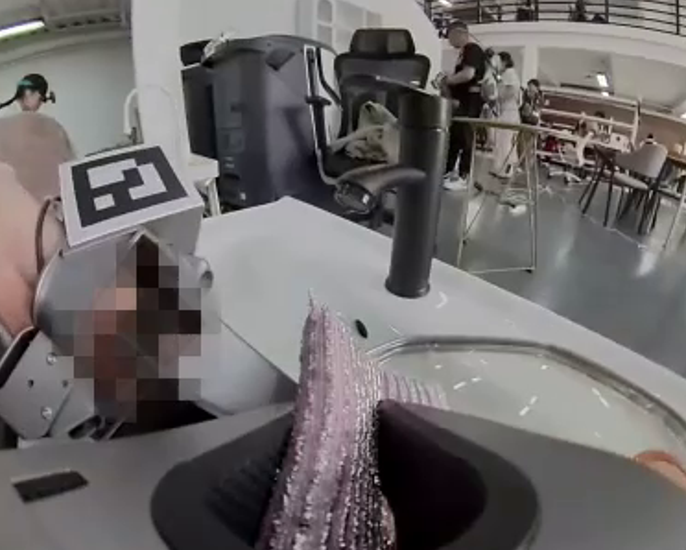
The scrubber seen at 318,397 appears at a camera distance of 9.2 centimetres.
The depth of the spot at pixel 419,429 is 7.8 centimetres.
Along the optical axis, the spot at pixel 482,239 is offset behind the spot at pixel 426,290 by 125.7 centimetres.
